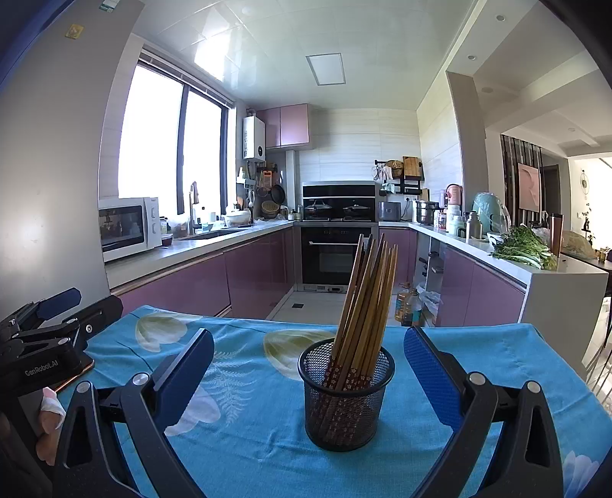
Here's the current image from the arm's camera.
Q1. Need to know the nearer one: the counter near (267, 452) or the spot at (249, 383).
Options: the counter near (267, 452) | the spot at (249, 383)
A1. the counter near (267, 452)

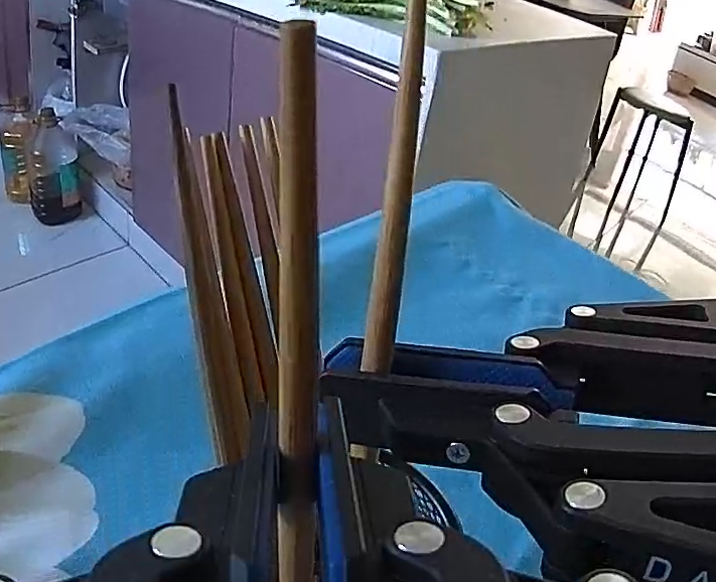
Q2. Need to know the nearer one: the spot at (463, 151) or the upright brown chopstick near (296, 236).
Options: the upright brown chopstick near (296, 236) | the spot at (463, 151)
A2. the upright brown chopstick near (296, 236)

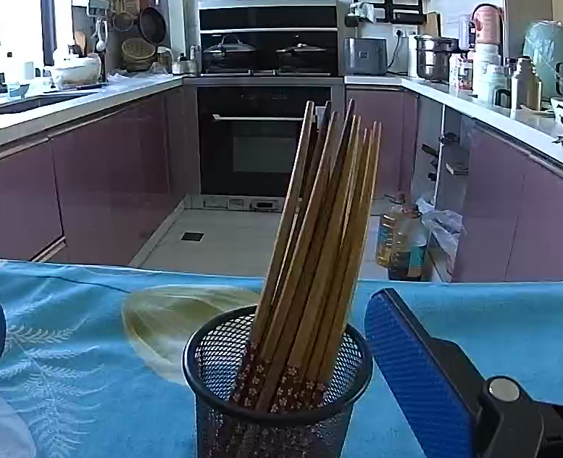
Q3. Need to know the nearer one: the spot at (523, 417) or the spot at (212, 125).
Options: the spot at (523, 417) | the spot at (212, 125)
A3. the spot at (523, 417)

